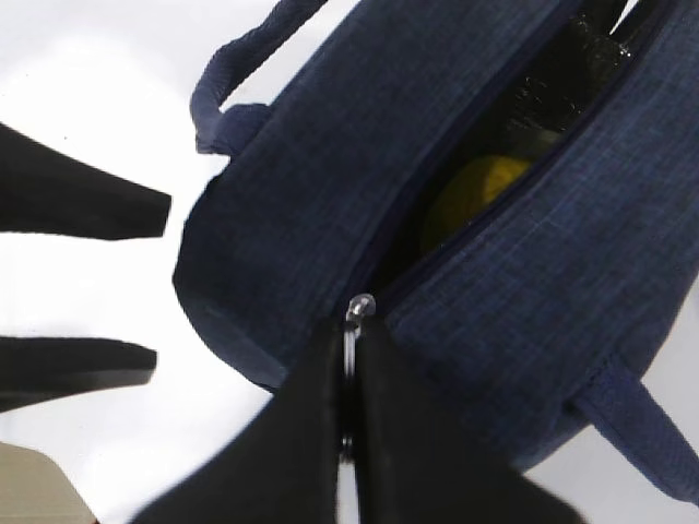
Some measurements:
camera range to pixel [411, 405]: 0.082 meters
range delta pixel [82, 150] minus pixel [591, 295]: 0.304 meters
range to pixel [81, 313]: 0.383 meters
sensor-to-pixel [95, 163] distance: 0.424 meters
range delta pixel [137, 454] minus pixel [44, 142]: -0.102 meters
